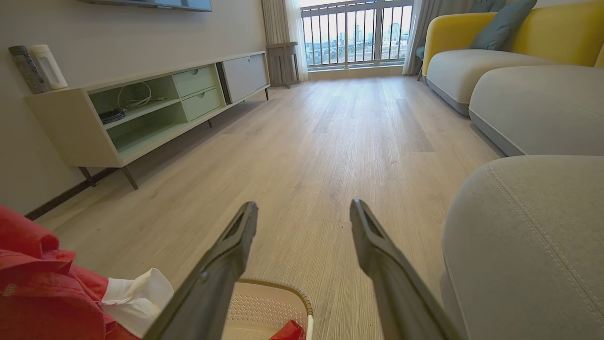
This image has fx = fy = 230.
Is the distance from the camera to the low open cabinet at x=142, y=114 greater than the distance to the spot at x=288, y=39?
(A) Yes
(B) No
(B)
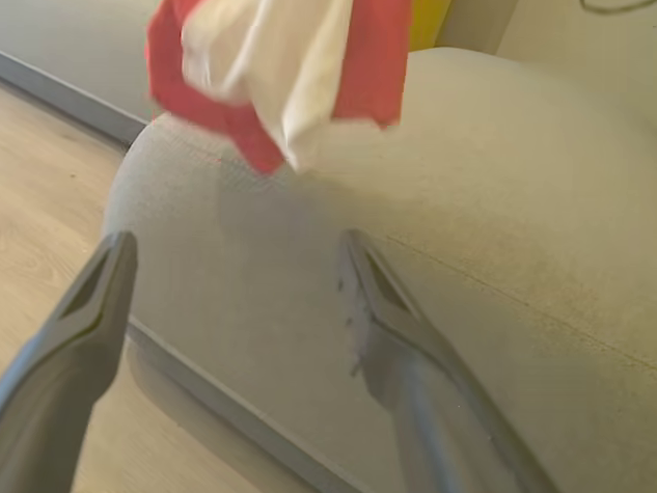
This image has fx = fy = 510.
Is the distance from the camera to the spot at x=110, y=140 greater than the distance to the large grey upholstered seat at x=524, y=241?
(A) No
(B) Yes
(B)
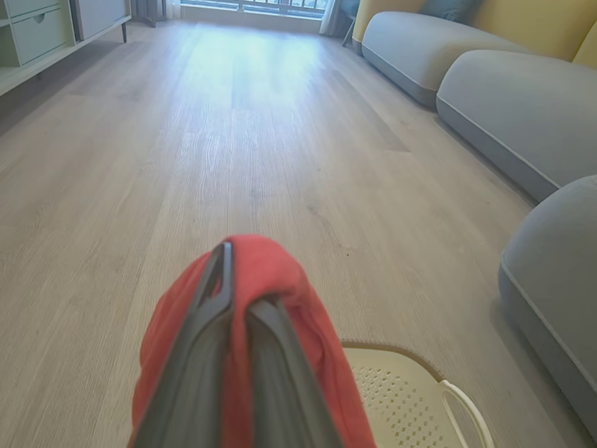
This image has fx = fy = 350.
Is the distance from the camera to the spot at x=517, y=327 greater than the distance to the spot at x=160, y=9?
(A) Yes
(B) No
(B)
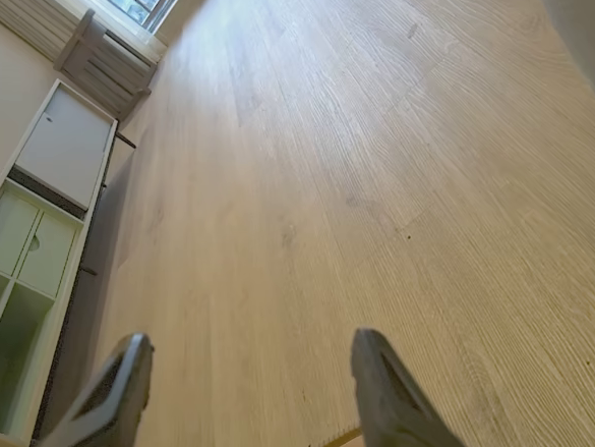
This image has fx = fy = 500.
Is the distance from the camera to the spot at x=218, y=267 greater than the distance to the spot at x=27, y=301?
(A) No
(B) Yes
(A)
